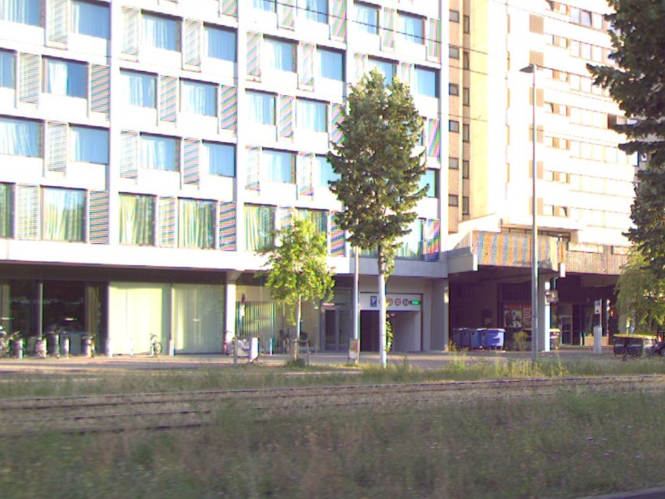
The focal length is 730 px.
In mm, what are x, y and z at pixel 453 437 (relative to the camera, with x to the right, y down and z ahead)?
(1246, 1867, 7352)

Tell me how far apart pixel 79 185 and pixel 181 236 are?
4.87m

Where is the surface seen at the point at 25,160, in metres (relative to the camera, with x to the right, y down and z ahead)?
(-13.21, -3.63, 35.53)

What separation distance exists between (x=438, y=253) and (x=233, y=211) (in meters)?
11.7

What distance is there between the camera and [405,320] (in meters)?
46.0

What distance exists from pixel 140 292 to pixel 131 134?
87.3 ft

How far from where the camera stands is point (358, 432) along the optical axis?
300 inches

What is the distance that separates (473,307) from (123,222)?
2588cm

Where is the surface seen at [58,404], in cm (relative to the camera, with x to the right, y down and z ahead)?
(-390, 219, 1136)

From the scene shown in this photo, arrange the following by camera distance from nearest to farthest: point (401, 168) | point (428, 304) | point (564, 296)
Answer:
point (401, 168) → point (428, 304) → point (564, 296)

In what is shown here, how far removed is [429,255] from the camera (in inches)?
1649

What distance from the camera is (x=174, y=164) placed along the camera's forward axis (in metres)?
37.9

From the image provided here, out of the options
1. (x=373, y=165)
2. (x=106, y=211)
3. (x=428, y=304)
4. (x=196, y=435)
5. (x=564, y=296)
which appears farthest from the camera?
(x=564, y=296)

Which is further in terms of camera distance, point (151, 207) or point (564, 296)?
point (564, 296)

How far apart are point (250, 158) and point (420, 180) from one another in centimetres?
2122

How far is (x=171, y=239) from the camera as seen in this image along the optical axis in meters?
37.3

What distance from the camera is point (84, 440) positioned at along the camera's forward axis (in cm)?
779

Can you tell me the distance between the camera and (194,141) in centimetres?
3830

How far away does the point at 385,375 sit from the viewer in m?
16.1

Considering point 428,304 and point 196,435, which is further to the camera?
point 428,304

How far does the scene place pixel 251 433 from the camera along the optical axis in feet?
25.7

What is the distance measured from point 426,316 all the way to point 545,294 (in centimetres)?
767

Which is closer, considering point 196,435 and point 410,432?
point 410,432
